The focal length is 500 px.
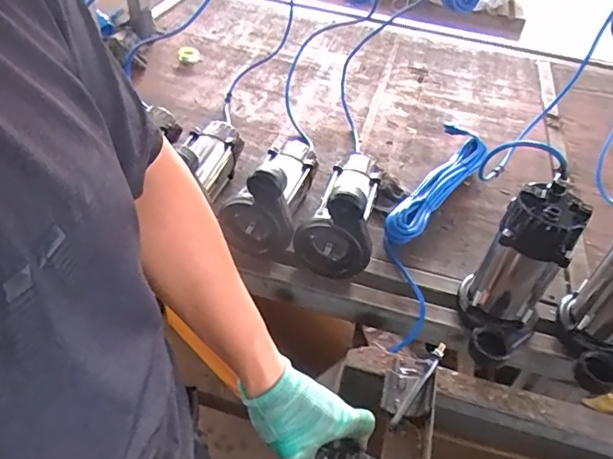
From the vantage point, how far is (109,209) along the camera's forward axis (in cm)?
27.5

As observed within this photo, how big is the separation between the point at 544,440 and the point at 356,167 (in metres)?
0.50

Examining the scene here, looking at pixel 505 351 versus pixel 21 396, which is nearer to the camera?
pixel 21 396

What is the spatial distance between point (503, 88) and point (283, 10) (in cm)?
67.4

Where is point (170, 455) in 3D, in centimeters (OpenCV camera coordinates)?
(-10.2, 16.8, 37.2)

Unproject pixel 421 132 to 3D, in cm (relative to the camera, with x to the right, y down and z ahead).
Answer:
(26.1, -22.1, 113.2)

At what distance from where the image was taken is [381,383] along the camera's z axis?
66.8 centimetres

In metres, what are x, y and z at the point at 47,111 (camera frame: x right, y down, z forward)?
(-0.126, -0.057, 0.243)

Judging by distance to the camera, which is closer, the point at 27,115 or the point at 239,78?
the point at 27,115

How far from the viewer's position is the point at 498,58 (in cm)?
134.1

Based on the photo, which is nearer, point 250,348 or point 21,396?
point 21,396

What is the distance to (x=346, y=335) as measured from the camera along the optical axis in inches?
49.59

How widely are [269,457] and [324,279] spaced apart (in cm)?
71.6

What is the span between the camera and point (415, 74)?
1.31 metres

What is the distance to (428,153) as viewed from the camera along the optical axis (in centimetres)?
110.7

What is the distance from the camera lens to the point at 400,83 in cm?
127.4

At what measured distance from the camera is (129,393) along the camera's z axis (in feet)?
1.03

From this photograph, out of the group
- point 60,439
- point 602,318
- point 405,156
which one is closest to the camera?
point 60,439

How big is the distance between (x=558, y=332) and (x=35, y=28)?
0.75m

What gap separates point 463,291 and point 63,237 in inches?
25.75

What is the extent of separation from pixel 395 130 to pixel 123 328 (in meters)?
0.91

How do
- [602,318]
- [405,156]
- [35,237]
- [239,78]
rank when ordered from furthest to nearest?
[239,78] → [405,156] → [602,318] → [35,237]

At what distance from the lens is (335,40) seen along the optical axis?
1.38m
